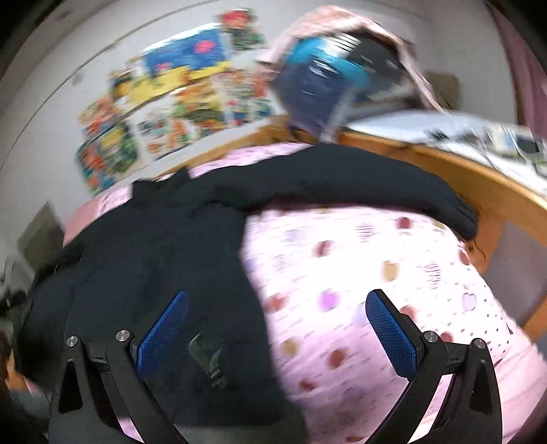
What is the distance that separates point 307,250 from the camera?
0.216 m

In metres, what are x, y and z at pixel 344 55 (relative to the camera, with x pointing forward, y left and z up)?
(0.382, -0.178, 0.449)

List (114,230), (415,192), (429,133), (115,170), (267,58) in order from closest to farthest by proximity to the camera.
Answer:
(415,192) → (429,133) → (114,230) → (267,58) → (115,170)

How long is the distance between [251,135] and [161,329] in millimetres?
1235

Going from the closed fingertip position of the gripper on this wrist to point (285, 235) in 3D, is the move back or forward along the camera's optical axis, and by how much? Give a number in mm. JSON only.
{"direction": "forward", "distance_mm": 116}

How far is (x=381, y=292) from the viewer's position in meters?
0.099

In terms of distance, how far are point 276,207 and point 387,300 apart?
22.2cm

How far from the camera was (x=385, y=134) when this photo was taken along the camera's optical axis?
38.0 centimetres

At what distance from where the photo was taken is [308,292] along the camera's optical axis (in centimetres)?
17.7

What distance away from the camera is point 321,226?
0.237 meters

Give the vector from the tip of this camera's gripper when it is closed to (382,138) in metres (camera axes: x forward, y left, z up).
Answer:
(0.241, -0.221, 0.227)

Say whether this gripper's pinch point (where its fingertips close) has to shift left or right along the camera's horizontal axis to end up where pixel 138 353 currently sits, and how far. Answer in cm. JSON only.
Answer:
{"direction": "left", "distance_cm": 5.1}

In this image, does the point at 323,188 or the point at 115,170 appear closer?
the point at 323,188

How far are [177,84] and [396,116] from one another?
1.127 meters

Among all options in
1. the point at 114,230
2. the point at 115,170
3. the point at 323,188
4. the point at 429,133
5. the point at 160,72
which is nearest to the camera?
the point at 323,188

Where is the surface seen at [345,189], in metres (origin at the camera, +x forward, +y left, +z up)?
(0.245, -0.086, 0.050)

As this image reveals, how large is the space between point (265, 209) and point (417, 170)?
0.215 metres

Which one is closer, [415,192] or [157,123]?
[415,192]

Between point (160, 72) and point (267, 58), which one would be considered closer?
point (267, 58)

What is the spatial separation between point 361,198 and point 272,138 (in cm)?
103.3

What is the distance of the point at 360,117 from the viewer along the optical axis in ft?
1.587

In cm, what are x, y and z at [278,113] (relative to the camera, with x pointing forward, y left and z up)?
(116.7, -2.0, 72.0)

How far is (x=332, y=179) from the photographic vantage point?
256mm

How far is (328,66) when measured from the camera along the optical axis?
0.408 m

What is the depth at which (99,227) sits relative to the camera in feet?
1.330

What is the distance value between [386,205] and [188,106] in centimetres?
120.7

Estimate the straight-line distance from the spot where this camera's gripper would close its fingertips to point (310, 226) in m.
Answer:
0.128
